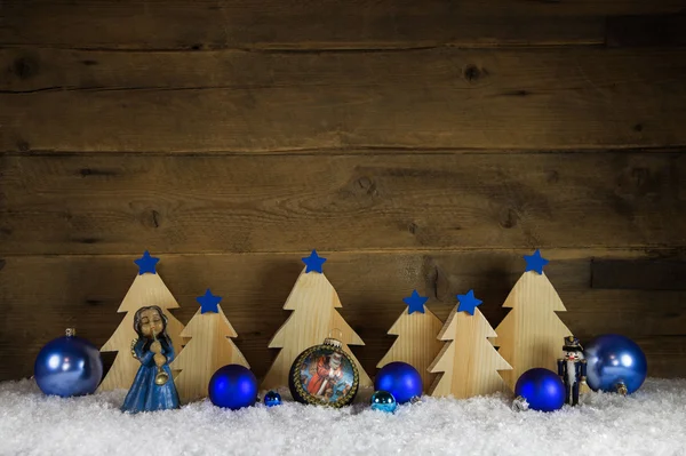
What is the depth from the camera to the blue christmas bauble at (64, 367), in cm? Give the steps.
Edges: (33, 365), (102, 365)
Actual size across the line of sight: about 11.8 cm
Size in pixels = 102 - 33 = 69 px
Focal length: about 780 px
Distance from the camera = focal length * actual size / size in pixels = 780 * 11.8 / 69 = 133.4 cm
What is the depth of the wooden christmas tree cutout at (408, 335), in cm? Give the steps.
Edges: (416, 290), (378, 368)
Actual size across the line of sight: about 16.0 cm
Size in pixels = sqrt((416 - 378)^2 + (368 - 290)^2) = 87 px
Distance from the camera = focal length * actual size / size in pixels = 780 * 16.0 / 87 = 143.4 cm
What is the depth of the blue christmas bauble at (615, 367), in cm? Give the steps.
Edges: (586, 363), (647, 363)
Actual size across the line of sight: about 10.8 cm
Size in pixels = 647 - 586 = 61 px
Distance from the camera = focal length * actual size / size in pixels = 780 * 10.8 / 61 = 138.1 cm
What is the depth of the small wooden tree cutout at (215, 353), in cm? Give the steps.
Edges: (208, 289), (182, 403)
Actual size across the line of sight: about 20.8 cm
Size in pixels = sqrt((208 - 182)^2 + (403 - 289)^2) = 117 px
Distance from the camera = focal length * actual size / size in pixels = 780 * 20.8 / 117 = 138.7 cm
